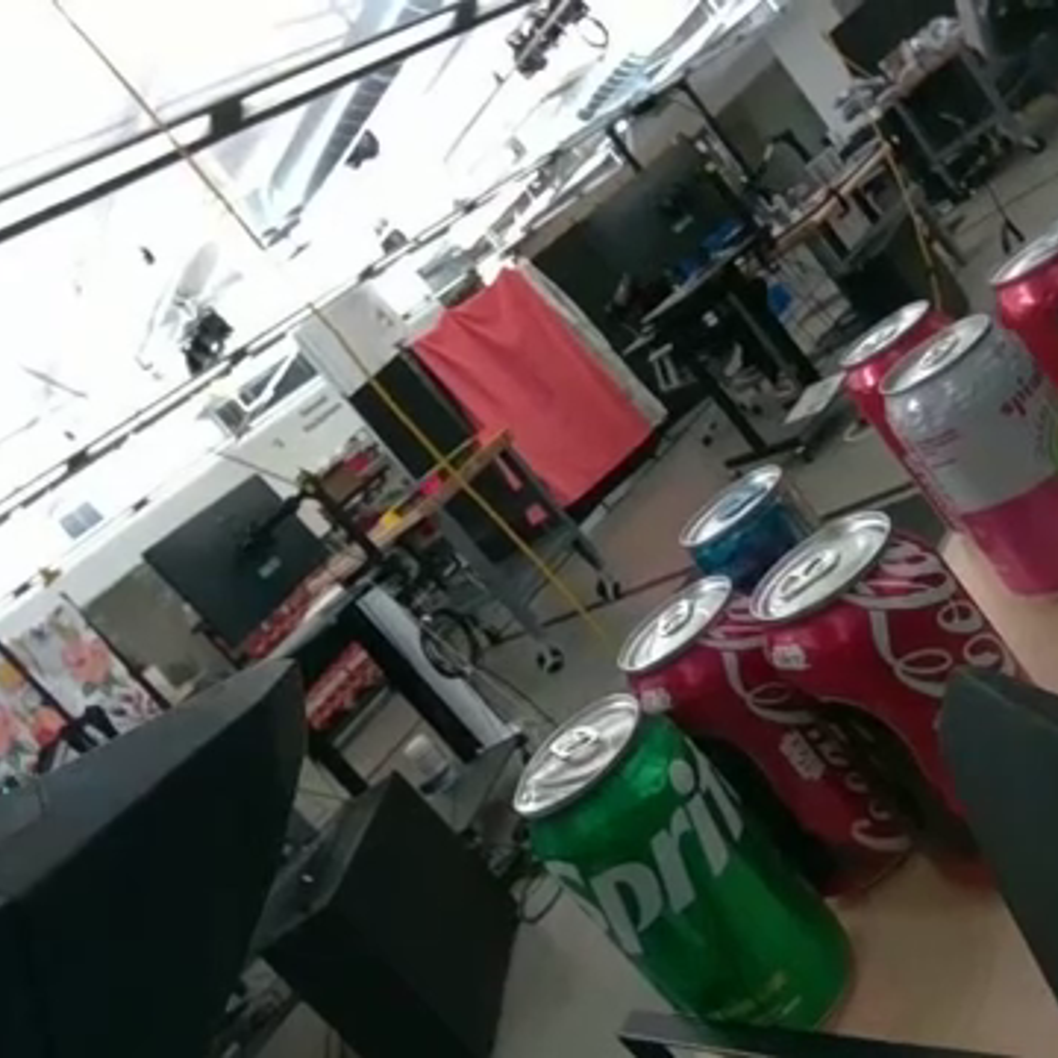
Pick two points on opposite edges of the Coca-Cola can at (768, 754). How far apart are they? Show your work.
Real size ≈ 12.9 cm
Opposite edges: (660, 605), (865, 889)
Apparent size = √((865 - 660)² + (889 - 605)²) = 350 px
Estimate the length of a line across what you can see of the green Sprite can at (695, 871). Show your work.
Real size ≈ 5.7 cm
Opposite edges: (618, 942), (749, 823)
Apparent size = √((749 - 618)² + (942 - 823)²) = 177 px
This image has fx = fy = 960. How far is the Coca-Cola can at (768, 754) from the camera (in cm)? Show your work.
Distance = focal length × real size / apparent size = 960 × 12.9 / 350 = 35.4 cm
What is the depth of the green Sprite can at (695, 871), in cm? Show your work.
Distance = focal length × real size / apparent size = 960 × 5.7 / 177 = 30.9 cm
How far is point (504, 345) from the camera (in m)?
5.092
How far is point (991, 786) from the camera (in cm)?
9.7
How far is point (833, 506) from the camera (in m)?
3.515
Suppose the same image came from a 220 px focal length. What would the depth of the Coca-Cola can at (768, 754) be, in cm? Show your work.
Distance = focal length × real size / apparent size = 220 × 12.9 / 350 = 8.1 cm
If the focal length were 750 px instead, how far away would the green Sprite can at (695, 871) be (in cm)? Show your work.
Distance = focal length × real size / apparent size = 750 × 5.7 / 177 = 24.2 cm
